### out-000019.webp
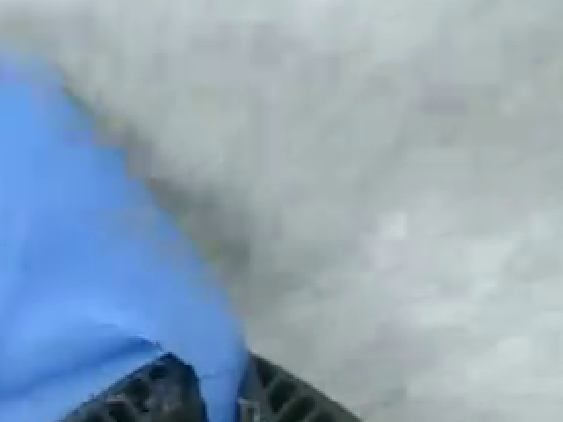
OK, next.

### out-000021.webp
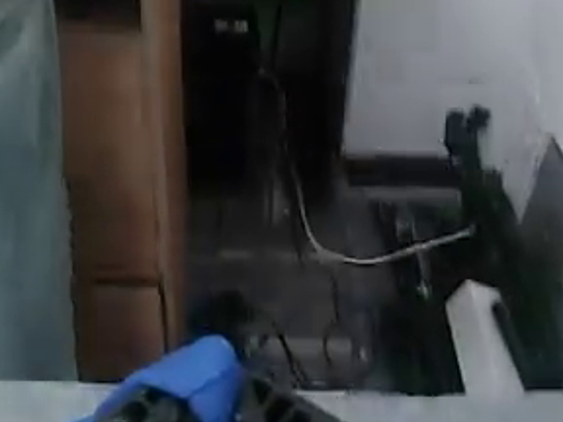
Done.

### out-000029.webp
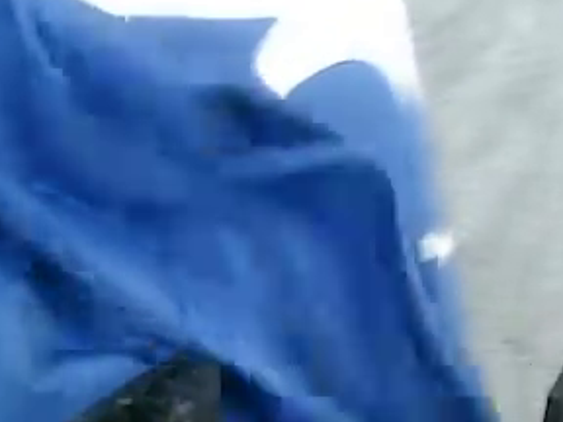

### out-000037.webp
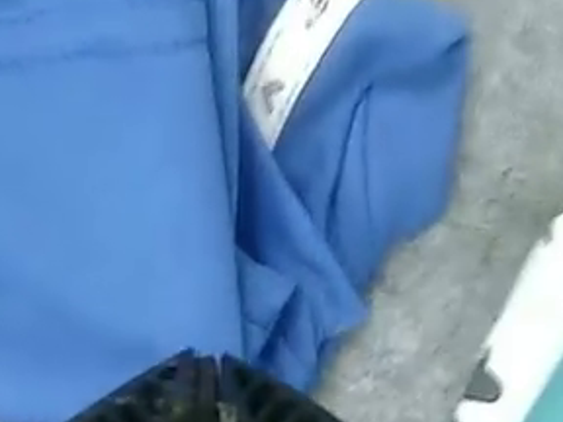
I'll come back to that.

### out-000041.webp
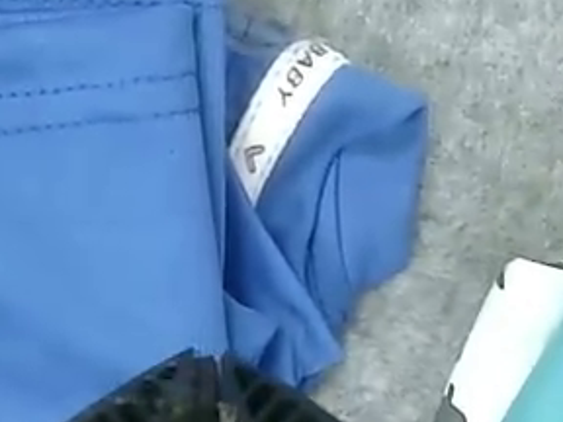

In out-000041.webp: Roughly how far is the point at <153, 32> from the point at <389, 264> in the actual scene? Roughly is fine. ~7 cm
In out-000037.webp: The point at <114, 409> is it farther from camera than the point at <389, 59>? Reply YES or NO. NO
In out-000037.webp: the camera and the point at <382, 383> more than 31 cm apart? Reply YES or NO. NO
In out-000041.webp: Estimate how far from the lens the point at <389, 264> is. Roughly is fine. ~19 cm
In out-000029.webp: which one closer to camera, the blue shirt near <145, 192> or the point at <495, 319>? the blue shirt near <145, 192>
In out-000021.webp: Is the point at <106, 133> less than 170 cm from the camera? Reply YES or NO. YES
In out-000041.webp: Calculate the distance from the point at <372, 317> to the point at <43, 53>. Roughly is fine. ~9 cm
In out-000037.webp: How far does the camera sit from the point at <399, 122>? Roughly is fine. ~16 cm
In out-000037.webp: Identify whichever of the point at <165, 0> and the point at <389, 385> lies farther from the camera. the point at <389, 385>
